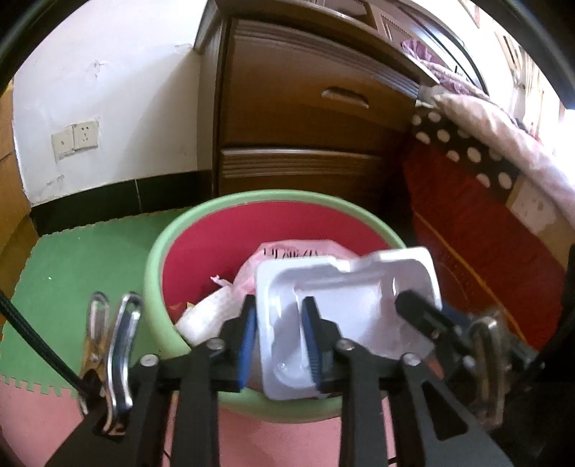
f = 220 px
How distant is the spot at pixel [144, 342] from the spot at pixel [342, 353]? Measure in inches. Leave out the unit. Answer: 15.5
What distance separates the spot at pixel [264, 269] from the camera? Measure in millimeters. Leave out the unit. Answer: 114
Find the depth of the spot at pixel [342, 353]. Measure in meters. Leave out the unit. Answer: 0.071
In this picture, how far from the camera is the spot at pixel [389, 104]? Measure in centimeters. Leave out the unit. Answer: 31.1
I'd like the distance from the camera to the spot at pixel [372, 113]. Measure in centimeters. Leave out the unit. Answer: 31.5
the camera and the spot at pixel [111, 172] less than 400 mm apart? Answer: No
